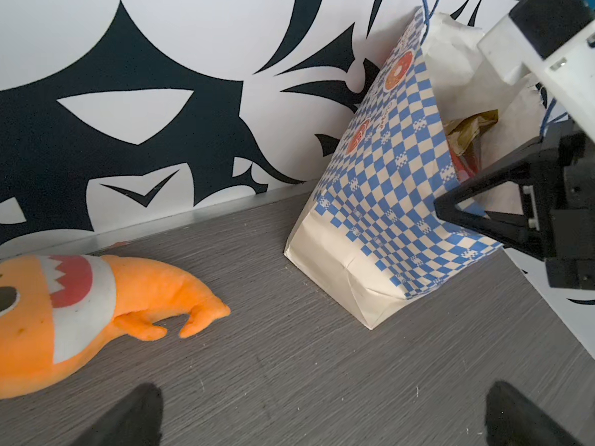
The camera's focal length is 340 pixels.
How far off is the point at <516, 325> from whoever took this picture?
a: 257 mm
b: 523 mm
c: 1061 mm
b
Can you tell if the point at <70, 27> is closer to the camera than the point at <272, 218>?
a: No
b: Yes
b
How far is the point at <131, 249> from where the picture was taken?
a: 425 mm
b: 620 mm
a
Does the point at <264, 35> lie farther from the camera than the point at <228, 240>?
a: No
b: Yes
a
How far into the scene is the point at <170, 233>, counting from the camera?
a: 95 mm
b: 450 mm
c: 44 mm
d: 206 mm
b
